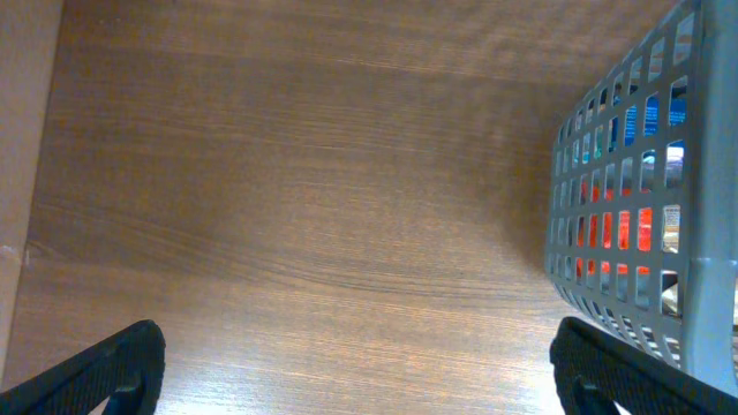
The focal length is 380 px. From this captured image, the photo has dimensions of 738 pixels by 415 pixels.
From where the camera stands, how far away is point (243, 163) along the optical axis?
0.461 metres

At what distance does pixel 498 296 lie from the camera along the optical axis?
1.411 ft

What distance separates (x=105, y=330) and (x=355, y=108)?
1.346 feet

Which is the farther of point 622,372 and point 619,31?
point 619,31

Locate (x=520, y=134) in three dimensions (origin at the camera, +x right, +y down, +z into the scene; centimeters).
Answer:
(17.7, -8.8, 44.1)

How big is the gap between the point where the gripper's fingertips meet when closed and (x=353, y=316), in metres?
0.357

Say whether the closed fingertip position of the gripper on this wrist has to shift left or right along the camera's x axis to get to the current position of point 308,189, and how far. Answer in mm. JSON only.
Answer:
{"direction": "left", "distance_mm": 74}

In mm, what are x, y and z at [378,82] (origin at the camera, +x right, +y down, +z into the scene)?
(10, -154, 457)

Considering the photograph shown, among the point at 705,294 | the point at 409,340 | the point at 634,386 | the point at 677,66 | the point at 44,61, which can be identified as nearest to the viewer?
the point at 634,386

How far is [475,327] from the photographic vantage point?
0.430 metres

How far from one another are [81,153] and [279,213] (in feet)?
0.893

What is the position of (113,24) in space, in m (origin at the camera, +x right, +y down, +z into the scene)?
(-0.337, -0.241, 0.485)

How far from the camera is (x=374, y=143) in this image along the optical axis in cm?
45.2

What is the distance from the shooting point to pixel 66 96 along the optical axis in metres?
0.482

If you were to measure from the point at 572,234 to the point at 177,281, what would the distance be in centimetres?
44.0

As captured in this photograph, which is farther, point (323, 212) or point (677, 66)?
point (323, 212)

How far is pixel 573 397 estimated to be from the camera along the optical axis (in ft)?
0.240

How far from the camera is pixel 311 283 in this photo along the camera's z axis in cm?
44.5

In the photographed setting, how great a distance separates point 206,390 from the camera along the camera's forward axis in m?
0.443

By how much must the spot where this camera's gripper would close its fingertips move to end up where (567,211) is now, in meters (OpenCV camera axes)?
(0.188, -0.031, 0.257)

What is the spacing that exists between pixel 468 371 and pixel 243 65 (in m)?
0.459

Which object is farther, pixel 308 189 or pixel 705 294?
pixel 308 189

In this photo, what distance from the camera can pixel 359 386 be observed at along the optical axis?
1.421ft

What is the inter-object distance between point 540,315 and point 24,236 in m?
0.640

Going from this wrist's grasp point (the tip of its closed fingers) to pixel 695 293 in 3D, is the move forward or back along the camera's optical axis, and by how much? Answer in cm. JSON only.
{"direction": "forward", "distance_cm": 6.8}

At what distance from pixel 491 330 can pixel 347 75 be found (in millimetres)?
348

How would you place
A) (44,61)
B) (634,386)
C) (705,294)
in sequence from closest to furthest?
(634,386) < (705,294) < (44,61)
